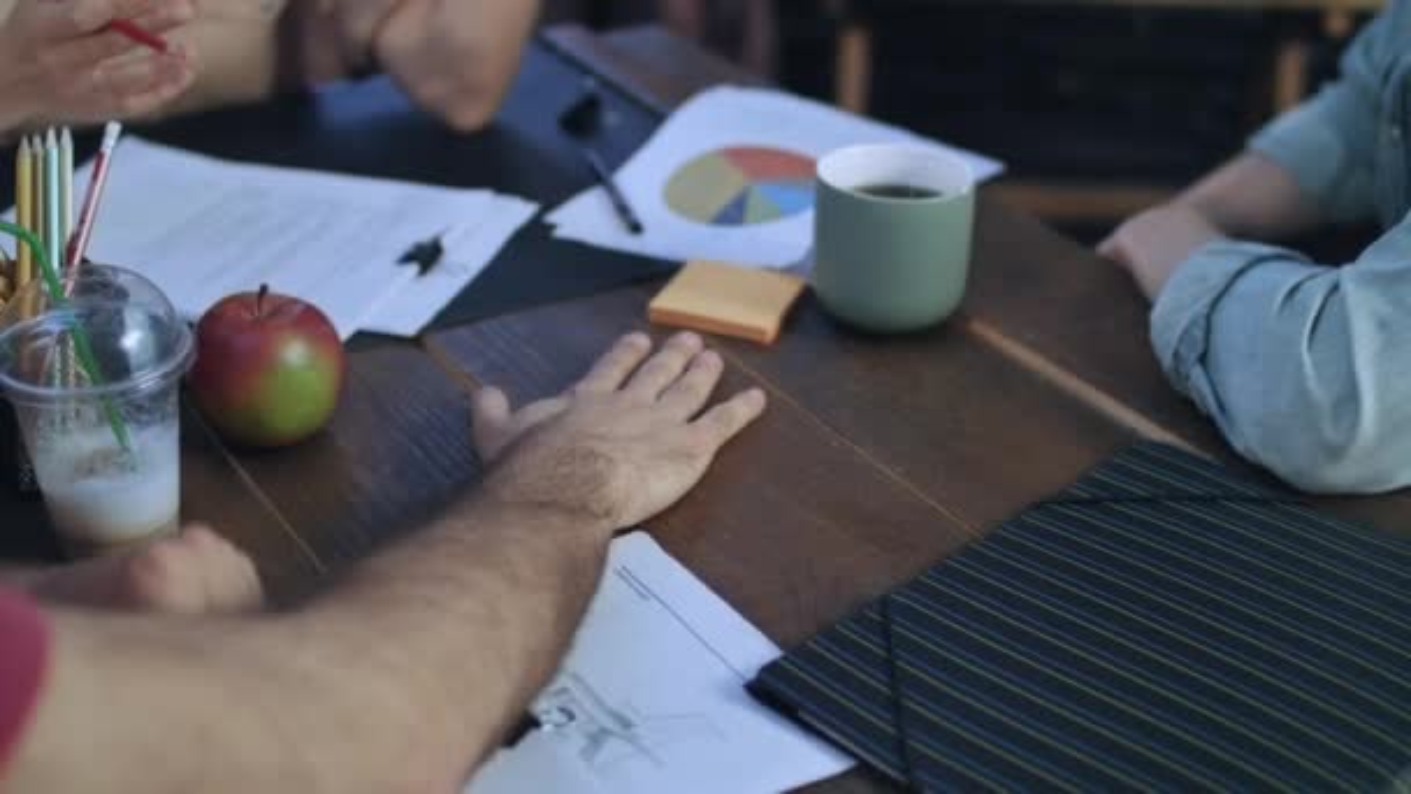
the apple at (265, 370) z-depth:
105.9 centimeters
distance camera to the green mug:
115.2 centimeters
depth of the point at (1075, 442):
109.9 centimeters
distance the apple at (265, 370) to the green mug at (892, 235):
32.6 centimeters
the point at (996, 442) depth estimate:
109.7 centimeters
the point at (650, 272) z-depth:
124.3 centimeters
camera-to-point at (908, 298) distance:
116.3 centimeters
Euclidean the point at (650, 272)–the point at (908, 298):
15.9 centimeters
